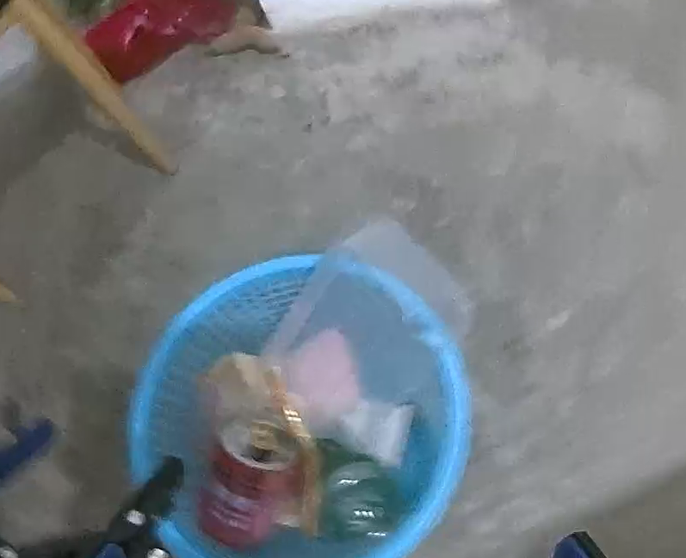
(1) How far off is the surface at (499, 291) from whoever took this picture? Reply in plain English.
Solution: It's 575 millimetres away.
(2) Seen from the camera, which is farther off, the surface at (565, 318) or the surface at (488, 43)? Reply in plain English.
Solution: The surface at (488, 43) is deeper.
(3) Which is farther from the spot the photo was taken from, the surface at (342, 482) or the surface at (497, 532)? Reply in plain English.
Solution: That's the surface at (497, 532).
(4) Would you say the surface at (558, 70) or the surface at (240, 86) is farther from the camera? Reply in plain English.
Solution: The surface at (240, 86).
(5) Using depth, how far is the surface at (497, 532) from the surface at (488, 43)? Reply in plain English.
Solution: Straight line: 708 millimetres.
